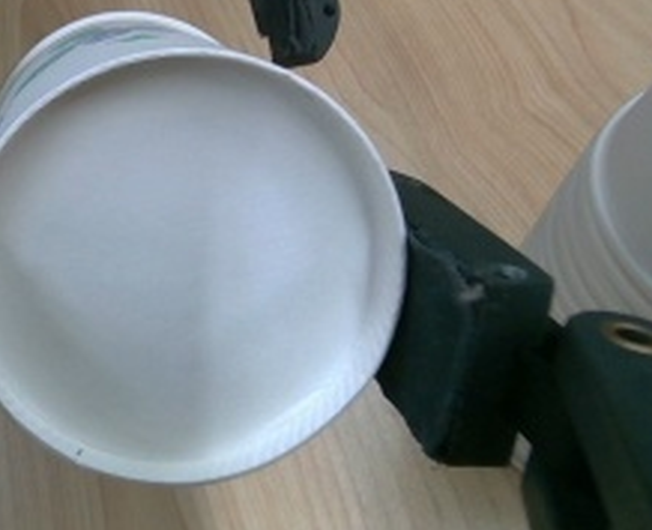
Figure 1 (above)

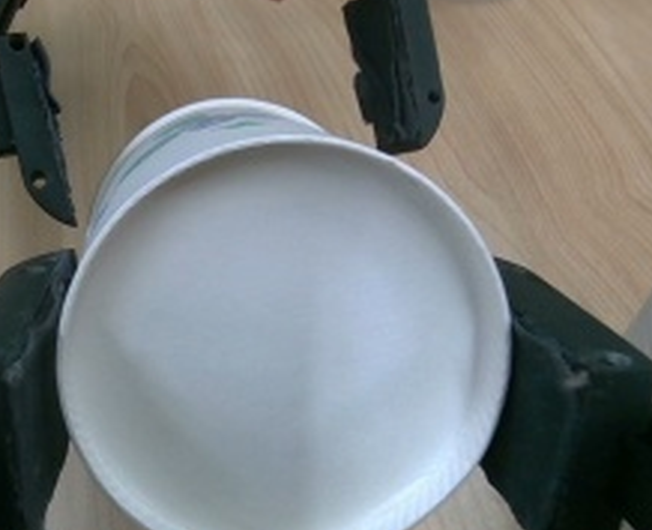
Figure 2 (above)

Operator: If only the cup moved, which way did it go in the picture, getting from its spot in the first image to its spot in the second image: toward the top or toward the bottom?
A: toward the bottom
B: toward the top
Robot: A
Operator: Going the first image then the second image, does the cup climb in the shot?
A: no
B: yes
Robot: A
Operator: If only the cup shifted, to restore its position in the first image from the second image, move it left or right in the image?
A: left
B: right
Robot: A
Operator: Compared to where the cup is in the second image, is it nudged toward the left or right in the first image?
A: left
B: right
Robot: A
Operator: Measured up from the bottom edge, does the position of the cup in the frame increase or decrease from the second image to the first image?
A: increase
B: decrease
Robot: A
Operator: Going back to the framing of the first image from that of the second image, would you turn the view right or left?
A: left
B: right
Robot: B
